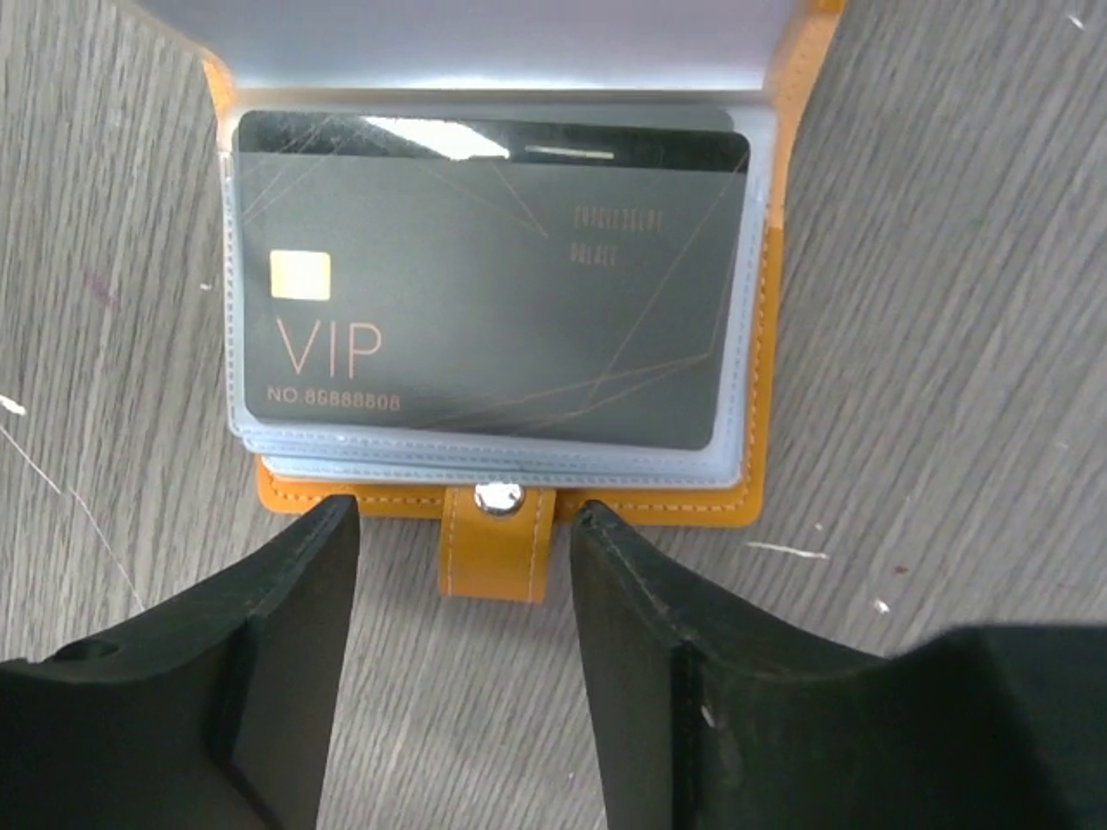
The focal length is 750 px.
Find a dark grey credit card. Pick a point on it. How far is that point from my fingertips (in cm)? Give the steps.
Where the fingertips would meet: at (458, 515), depth ≈ 14.9 cm
Dark grey credit card: at (490, 258), depth ≈ 12.8 cm
Forward = object depth − fingertip depth = 12.8 − 14.9 = -2.1 cm
Right of the fingertips ≈ 0.6 cm
Down from the fingertips ≈ -4.6 cm
Total distance = √(forward² + right² + down²) = √((-2.1)² + 0.6² + (-4.6)²) = 5.1 cm
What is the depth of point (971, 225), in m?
0.135
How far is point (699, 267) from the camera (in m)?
0.126
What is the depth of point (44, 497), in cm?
16.8
